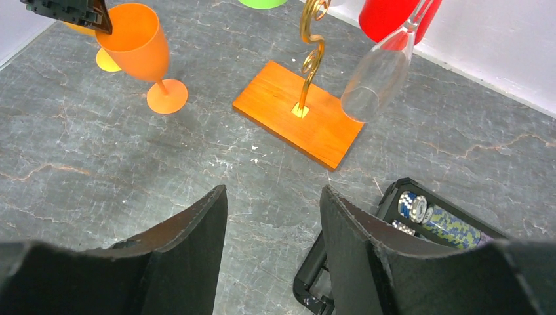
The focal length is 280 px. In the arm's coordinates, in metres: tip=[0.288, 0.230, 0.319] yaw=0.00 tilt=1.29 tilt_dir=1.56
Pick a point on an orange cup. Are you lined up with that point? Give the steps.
Orange cup: pixel (139, 37)
Where the gripper would land, going straight down: (270, 248)
Gap right in the picture ≈ -0.193 m
Gap up in the picture ≈ 0.280 m
Picture right, in the arm's axes = (cos(yaw), sin(yaw)) = (cos(0.00), sin(0.00)) = (1.000, 0.000)
Picture up, in the arm's axes = (-sin(yaw), cos(yaw)) = (0.000, 1.000)
Move = gap right · picture right + gap up · picture up = -0.193 · (1.000, 0.000) + 0.280 · (0.000, 1.000) = (-0.193, 0.280) m
New position = tip + move = (0.288, 0.230) + (-0.193, 0.280) = (0.095, 0.510) m
Length of the move = √((-0.193)² + 0.280²) = 0.340 m
Lined up (within 0.02 m)? 0.340 ≥ 0.02, so no
